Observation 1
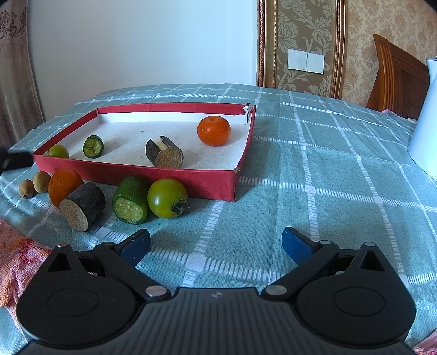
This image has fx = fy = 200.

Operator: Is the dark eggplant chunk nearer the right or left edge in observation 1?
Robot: left
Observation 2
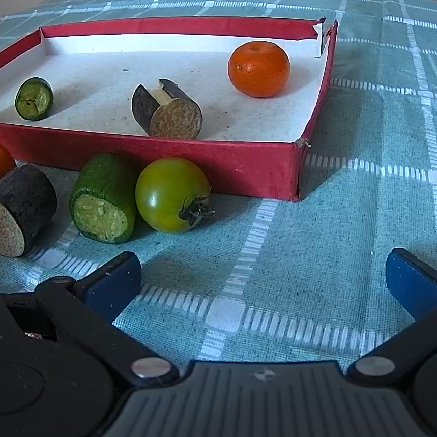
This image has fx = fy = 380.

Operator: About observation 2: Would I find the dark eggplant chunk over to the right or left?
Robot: left
